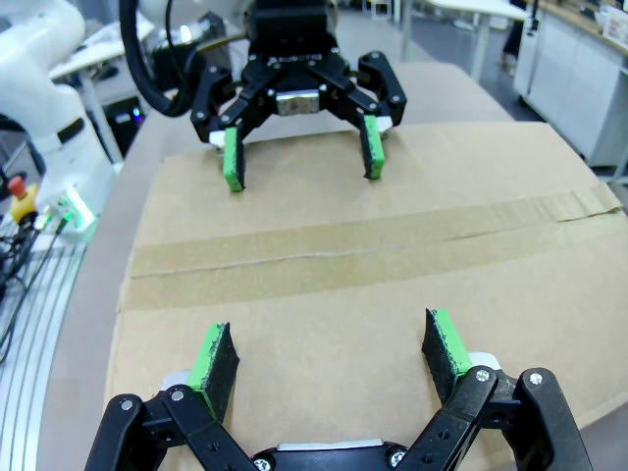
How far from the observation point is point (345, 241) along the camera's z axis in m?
0.20

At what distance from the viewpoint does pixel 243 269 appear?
190 mm

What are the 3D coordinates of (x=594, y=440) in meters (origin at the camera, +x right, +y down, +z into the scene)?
(0.212, 0.149, 0.180)

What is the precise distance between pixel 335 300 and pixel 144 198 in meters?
0.33

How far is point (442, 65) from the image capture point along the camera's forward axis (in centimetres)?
64.1

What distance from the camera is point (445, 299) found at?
169 millimetres

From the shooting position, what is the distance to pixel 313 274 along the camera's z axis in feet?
0.61

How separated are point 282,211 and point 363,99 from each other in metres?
0.10

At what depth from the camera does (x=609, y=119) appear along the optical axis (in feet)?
4.89

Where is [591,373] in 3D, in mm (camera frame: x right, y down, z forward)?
(129, 61, 124)

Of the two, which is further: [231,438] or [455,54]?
[455,54]

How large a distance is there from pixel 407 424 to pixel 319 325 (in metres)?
0.06

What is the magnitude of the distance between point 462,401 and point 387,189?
0.16 m

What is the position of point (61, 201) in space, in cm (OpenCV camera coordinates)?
(-44.4, -7.3, 51.7)

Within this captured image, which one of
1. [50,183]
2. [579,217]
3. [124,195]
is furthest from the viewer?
[50,183]

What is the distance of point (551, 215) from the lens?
0.665 feet

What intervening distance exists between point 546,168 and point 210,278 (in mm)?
255

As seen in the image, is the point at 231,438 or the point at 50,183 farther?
the point at 50,183

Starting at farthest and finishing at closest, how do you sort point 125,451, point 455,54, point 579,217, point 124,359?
point 455,54 > point 579,217 > point 124,359 > point 125,451

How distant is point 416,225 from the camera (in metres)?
0.20

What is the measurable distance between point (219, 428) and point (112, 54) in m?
1.60

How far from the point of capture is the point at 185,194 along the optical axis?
235mm

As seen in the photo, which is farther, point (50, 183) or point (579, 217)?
point (50, 183)
